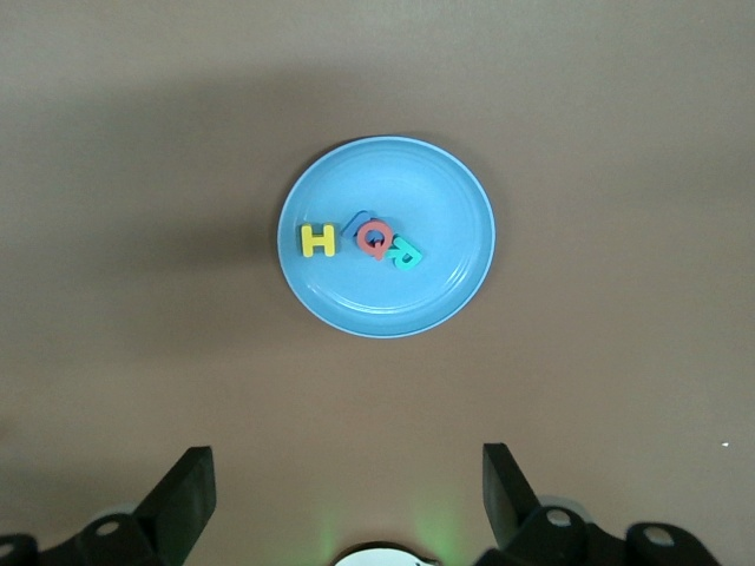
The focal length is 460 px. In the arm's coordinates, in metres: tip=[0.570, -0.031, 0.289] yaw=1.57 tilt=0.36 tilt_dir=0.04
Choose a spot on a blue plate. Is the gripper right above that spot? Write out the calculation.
Blue plate: pixel (448, 190)
Going straight down, the gripper lands at: (359, 208)
Gap right in the picture ≈ 0.082 m
Gap up in the picture ≈ 0.015 m
Picture right, in the arm's axes = (cos(yaw), sin(yaw)) = (cos(1.57), sin(1.57)) = (0.001, 1.000)
Picture up, in the arm's axes = (-sin(yaw), cos(yaw)) = (-1.000, 0.001)
Move = gap right * picture right + gap up * picture up = 0.082 * (0.001, 1.000) + 0.015 * (-1.000, 0.001) = (-0.015, 0.082) m
New position = tip + move = (0.570, -0.031) + (-0.015, 0.082) = (0.555, 0.051) m
Length of the move = sqrt((-0.015)^2 + 0.082^2) = 0.083 m
Lined up (within 0.02 m)? 0.083 >= 0.02, so no
